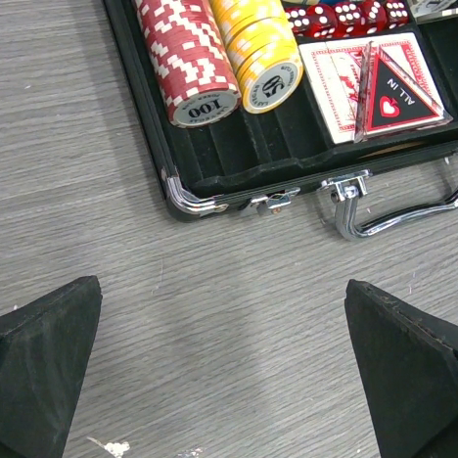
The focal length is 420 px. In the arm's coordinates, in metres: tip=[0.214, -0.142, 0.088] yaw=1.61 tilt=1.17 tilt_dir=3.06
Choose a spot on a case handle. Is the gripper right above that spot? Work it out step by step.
Case handle: pixel (348, 186)
Going straight down, the gripper lands at: (180, 310)
Error right in the image ≈ 0.085 m
Error up in the image ≈ 0.067 m
Image right, in the arm's axes = (cos(yaw), sin(yaw)) = (cos(1.61), sin(1.61)) = (-0.039, 0.999)
Image up, in the arm's axes = (-sin(yaw), cos(yaw)) = (-0.999, -0.039)
Move = error right × image right + error up × image up = 0.085 × (-0.039, 0.999) + 0.067 × (-0.999, -0.039) = (-0.070, 0.082) m
Goal = tip + move = (0.214, -0.142) + (-0.070, 0.082) = (0.144, -0.060) m
Distance to move = √((-0.070)² + 0.082²) = 0.108 m
Lined up (within 0.02 m)? 0.108 ≥ 0.02, so no
